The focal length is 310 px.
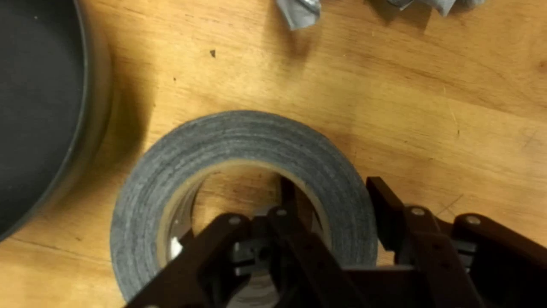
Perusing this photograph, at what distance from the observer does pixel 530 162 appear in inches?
7.63

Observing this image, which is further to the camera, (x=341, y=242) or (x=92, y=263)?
(x=92, y=263)

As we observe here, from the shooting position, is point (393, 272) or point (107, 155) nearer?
point (393, 272)

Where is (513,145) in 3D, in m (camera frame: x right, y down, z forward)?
(0.146, -0.007, 0.193)

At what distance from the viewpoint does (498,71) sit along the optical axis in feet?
0.621

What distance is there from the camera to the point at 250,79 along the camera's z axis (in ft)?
0.623

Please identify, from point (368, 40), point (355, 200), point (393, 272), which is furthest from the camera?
point (368, 40)

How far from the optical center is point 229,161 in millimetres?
144

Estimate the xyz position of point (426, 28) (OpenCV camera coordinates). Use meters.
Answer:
(0.091, -0.076, 0.187)

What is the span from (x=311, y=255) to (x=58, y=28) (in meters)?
0.195

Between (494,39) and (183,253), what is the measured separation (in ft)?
0.685

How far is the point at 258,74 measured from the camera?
0.622 feet

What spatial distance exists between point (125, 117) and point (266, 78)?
90mm

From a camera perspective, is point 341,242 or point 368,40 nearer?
point 341,242

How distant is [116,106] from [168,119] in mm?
32

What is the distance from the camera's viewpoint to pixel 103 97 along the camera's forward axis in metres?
0.142

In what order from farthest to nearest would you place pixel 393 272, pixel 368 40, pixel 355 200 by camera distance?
pixel 368 40 > pixel 355 200 > pixel 393 272

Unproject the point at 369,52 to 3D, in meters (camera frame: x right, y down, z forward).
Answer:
(0.057, -0.062, 0.189)

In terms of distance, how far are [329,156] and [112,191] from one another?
138 mm

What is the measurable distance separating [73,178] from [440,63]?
8.16 inches

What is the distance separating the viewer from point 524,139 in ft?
0.632

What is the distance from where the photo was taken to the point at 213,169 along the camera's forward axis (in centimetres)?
14.5

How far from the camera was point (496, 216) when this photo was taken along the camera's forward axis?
0.645 ft
